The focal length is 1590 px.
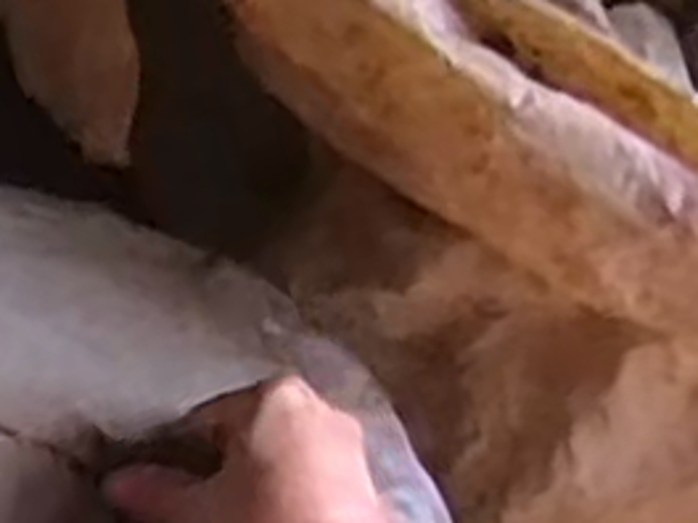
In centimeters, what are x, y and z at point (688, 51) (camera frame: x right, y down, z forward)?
(10.6, -6.6, 52.9)

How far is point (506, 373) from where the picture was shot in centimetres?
61.0

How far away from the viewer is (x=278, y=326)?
60.7cm

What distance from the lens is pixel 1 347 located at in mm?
582

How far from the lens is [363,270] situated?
605 millimetres

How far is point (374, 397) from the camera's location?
603mm

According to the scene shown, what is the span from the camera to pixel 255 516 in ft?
1.527

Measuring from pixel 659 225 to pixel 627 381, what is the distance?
0.119m

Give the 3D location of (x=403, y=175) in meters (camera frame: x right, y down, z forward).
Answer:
(0.017, -0.027, 0.516)

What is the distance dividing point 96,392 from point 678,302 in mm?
208

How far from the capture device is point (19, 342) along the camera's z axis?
0.585m

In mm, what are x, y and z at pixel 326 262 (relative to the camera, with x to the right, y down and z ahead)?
(-9, 1, 628)

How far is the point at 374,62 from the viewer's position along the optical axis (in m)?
0.486

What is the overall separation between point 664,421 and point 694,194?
0.153m

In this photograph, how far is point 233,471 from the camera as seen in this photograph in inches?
18.85
